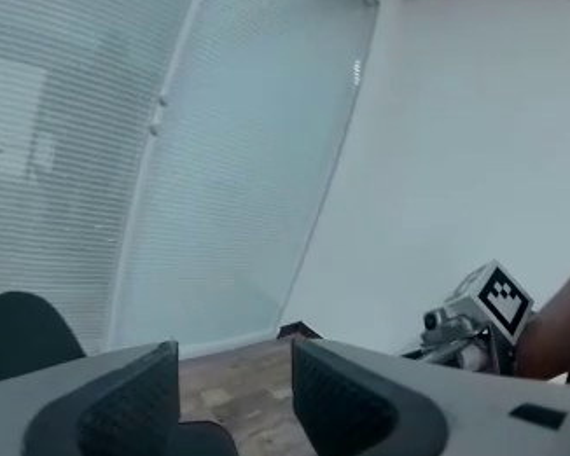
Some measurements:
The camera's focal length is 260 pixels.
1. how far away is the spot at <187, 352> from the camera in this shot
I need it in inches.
55.3
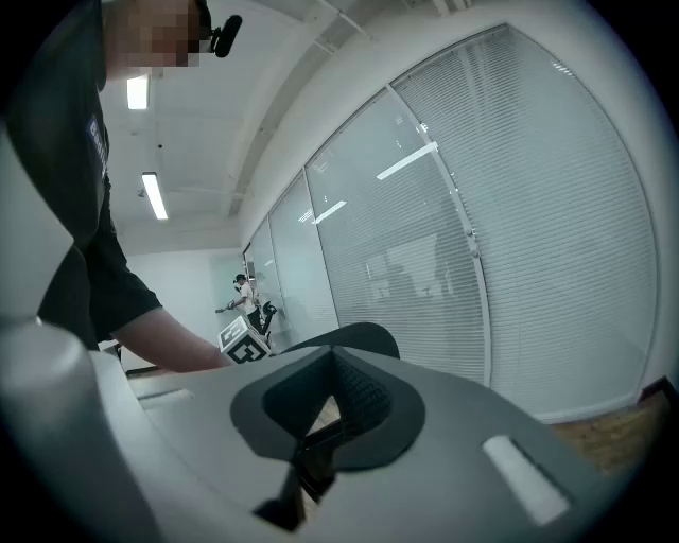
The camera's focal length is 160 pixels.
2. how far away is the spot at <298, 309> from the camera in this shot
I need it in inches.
82.9
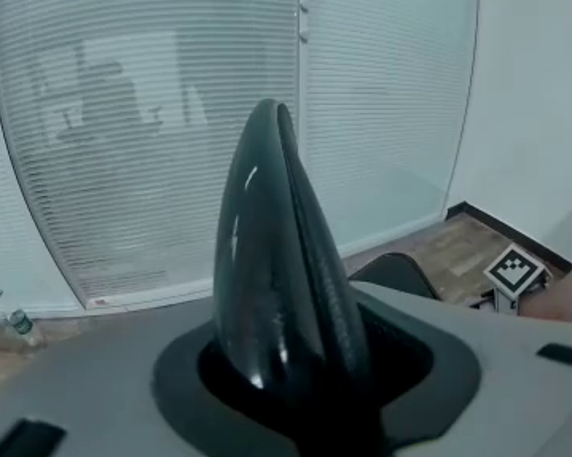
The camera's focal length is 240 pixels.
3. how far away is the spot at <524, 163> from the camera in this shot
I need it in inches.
46.7
